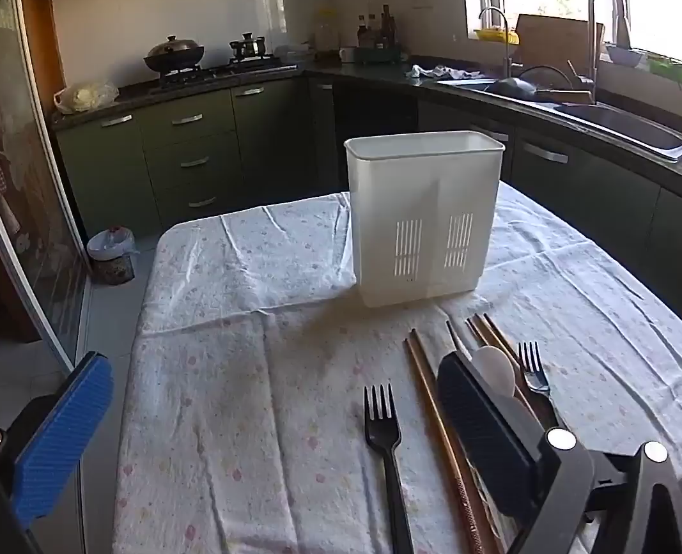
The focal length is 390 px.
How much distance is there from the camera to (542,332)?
35.5 cm

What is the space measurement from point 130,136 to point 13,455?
1865 millimetres

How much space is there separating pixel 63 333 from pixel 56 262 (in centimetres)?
30.4

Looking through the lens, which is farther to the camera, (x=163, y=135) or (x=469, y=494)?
(x=163, y=135)

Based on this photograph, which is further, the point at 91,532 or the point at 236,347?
the point at 91,532

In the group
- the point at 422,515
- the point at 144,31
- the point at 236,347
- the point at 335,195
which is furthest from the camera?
the point at 144,31

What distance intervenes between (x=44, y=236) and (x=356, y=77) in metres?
1.342

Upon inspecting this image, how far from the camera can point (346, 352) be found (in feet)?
1.142

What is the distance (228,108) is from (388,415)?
5.807 feet

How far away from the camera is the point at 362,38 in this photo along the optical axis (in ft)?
6.024

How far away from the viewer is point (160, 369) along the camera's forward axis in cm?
32.8

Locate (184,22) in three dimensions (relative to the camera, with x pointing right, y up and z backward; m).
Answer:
(-0.850, 1.470, -1.784)

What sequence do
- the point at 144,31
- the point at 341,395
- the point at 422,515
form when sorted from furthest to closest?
the point at 144,31 → the point at 341,395 → the point at 422,515

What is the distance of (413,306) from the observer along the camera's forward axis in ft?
1.302

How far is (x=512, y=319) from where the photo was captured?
14.76 inches

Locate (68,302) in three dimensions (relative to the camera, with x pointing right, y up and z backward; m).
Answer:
(-1.049, -0.120, -1.267)

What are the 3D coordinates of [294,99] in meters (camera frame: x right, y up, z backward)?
(-0.211, 0.891, -1.828)

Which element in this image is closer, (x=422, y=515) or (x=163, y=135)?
(x=422, y=515)

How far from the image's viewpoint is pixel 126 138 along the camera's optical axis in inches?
60.45

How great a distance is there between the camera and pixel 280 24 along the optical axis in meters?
2.057

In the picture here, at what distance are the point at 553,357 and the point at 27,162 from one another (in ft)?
5.256

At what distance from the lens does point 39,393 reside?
1.070 m

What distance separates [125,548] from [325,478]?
147 millimetres
